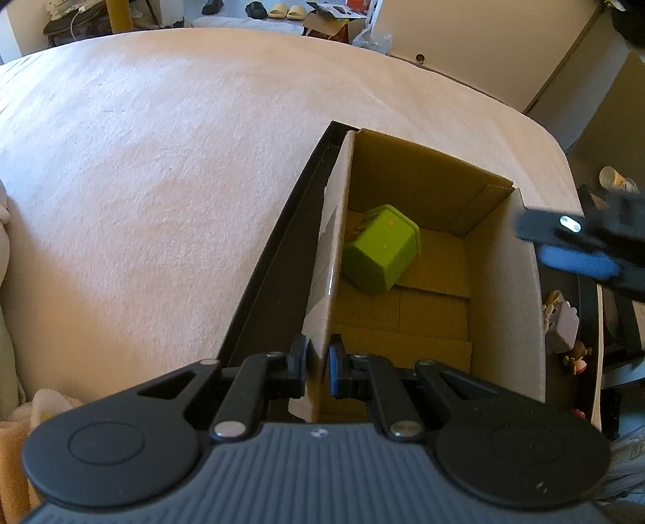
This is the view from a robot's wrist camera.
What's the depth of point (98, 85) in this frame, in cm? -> 31.2 cm or so.
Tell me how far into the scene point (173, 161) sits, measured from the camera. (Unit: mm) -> 271 mm, roughly.
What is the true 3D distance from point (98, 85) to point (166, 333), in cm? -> I'd say 43.8 cm.
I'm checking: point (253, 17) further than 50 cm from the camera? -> yes
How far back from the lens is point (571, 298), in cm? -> Roughly 28.8 cm.
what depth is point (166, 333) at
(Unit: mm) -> Close to 205 mm.
